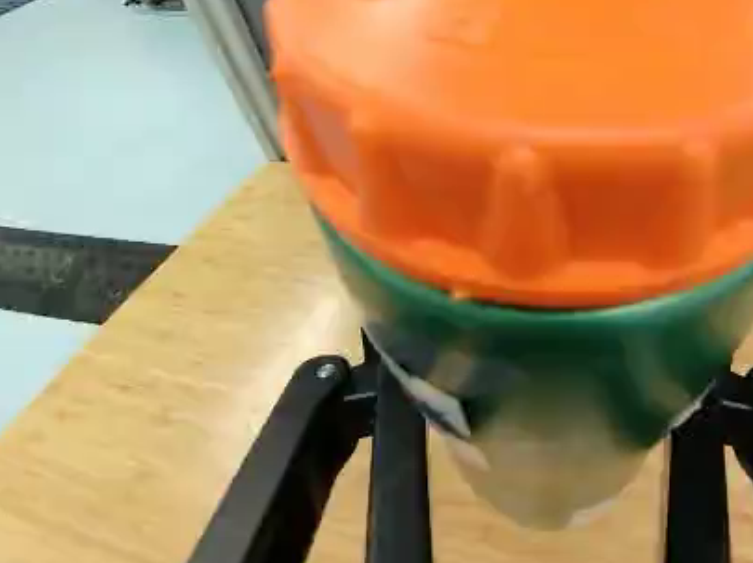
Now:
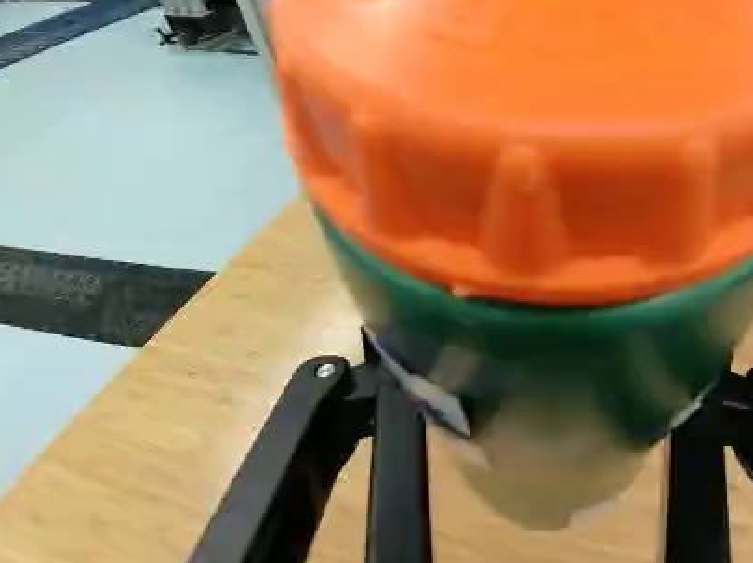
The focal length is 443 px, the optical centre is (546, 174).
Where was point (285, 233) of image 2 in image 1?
[239, 219]
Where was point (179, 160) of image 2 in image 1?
[149, 129]
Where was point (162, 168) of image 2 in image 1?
[132, 137]
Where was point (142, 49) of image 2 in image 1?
[105, 10]
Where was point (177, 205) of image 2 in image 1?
[149, 177]
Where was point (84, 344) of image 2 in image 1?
[57, 324]
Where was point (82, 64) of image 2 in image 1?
[44, 27]
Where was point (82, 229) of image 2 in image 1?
[50, 204]
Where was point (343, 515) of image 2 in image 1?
hidden
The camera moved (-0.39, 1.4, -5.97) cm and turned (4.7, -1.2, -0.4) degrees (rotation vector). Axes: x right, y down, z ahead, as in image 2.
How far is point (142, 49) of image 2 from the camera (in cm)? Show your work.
In image 1: (105, 10)
Lens distortion: too large to triangulate
Depth by eye ≈ 285.3 cm
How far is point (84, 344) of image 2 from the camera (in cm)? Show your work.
In image 1: (57, 324)
Lens distortion: too large to triangulate
Depth by eye ≈ 116.5 cm
